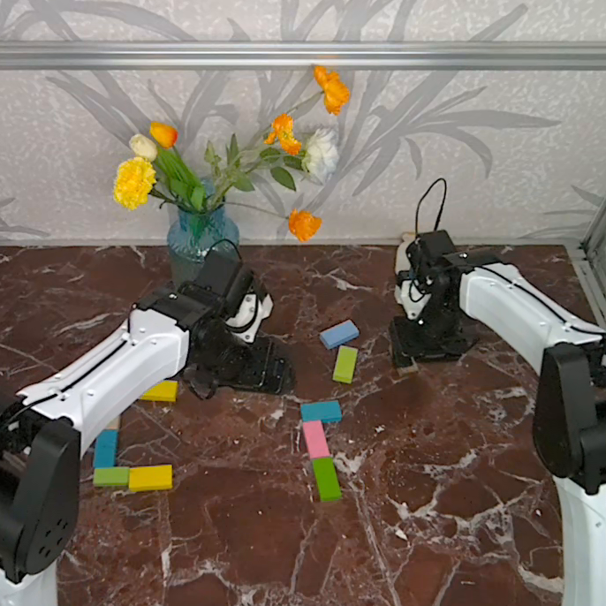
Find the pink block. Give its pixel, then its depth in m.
(317, 443), 0.962 m
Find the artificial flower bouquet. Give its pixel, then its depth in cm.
(158, 167), 100.9 cm
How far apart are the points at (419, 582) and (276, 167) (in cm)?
63.0
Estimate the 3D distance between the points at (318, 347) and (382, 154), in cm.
35.4
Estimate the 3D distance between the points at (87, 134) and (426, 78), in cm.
56.0
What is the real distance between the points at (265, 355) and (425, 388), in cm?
35.5
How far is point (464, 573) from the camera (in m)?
0.856
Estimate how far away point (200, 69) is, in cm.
100.4
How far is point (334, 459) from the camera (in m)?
0.956
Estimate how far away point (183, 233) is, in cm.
105.9
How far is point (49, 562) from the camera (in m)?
0.518
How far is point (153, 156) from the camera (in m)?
0.972
